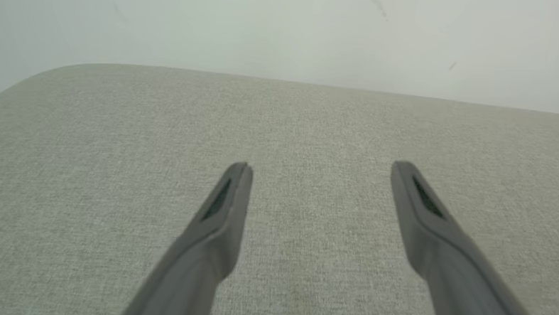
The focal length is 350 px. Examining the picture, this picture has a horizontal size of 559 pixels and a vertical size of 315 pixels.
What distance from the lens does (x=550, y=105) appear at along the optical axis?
61.1 centimetres

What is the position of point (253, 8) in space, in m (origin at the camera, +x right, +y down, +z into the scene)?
(-0.042, -0.237, 0.538)

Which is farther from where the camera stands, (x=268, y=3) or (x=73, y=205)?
(x=268, y=3)

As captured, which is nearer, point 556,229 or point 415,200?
point 415,200

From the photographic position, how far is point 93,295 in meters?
0.191

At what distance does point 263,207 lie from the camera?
0.797 ft

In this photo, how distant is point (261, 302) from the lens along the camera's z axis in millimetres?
194

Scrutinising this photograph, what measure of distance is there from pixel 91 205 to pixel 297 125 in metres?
0.177

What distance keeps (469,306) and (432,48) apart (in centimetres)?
58.7

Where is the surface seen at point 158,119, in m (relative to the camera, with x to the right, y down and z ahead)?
(-0.112, -0.036, 0.328)

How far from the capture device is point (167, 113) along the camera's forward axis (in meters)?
0.338

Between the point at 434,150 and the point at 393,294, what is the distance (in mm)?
157

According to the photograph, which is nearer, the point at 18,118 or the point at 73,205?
the point at 73,205

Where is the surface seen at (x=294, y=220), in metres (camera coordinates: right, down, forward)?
(0.010, 0.041, 0.236)

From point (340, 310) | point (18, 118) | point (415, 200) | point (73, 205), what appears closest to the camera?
point (415, 200)

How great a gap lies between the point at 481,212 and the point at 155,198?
0.760ft

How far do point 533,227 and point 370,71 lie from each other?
1.327ft

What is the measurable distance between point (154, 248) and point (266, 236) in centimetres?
6.5

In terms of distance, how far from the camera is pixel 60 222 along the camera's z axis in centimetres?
22.6

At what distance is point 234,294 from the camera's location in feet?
0.642

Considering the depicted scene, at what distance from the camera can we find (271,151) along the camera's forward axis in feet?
0.965

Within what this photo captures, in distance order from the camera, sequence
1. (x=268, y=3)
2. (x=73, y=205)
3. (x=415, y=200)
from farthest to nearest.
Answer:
(x=268, y=3) → (x=73, y=205) → (x=415, y=200)

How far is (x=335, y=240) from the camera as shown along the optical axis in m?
0.225
